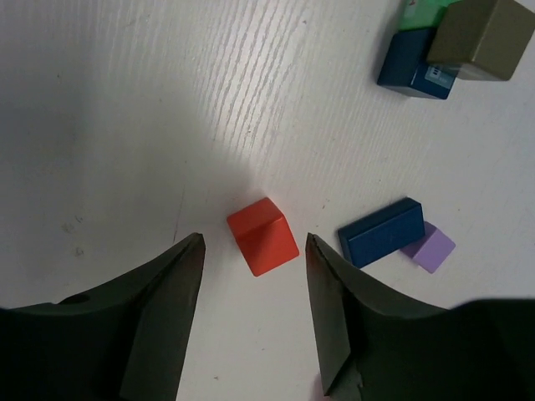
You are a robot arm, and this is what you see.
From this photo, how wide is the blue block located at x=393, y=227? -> About 3.1 centimeters.
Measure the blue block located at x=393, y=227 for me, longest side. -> About 6.3 centimeters.
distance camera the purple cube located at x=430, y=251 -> About 24.4 centimeters.
